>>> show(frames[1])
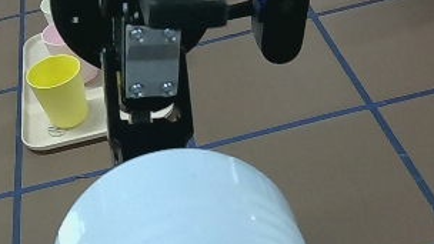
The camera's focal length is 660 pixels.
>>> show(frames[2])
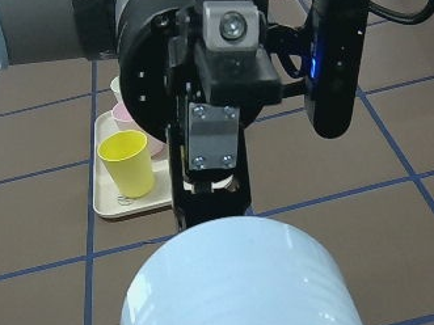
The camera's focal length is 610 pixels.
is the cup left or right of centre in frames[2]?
left
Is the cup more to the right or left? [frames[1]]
left
